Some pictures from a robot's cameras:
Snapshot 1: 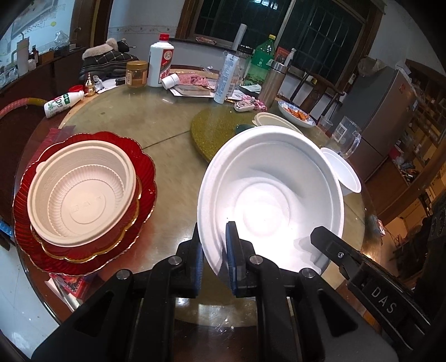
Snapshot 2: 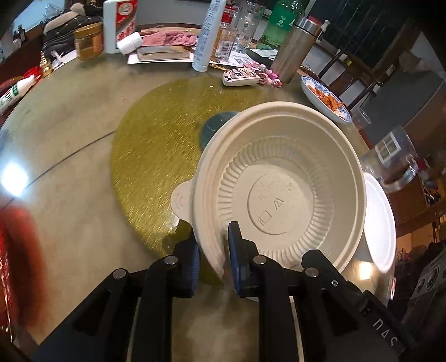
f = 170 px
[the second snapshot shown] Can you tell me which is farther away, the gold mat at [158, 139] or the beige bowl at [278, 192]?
The gold mat is farther.
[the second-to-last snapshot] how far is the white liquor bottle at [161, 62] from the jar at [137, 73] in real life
They're about 0.081 m apart.
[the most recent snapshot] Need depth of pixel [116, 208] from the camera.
About 0.163 m from the camera.
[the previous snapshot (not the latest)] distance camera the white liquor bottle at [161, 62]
Somewhere near 0.415 m.
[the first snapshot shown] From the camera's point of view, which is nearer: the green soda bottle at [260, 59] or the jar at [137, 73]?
The jar is nearer.
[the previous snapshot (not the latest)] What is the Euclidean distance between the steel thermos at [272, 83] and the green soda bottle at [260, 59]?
0.227 m or so.
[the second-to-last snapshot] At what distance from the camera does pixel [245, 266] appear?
Pixel [245, 266] sits about 0.075 m away.
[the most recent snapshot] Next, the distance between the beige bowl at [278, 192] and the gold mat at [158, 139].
I'd say 0.143 m.
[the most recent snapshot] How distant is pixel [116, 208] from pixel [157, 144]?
Roughly 0.085 m in a straight line.
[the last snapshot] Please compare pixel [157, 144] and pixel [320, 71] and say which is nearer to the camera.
Closer: pixel [157, 144]
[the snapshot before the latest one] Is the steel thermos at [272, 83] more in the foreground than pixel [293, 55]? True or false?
true
